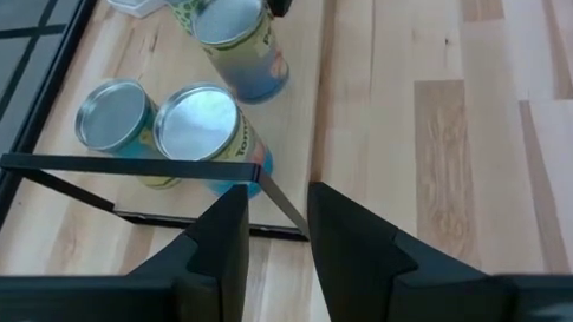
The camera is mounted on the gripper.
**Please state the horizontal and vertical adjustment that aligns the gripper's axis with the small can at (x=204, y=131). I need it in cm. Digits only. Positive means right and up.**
(-3.8, -4.0)

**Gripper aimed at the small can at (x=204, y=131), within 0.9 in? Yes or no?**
no

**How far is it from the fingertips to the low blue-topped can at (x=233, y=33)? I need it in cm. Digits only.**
23.7

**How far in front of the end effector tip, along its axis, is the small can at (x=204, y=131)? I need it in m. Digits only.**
0.171

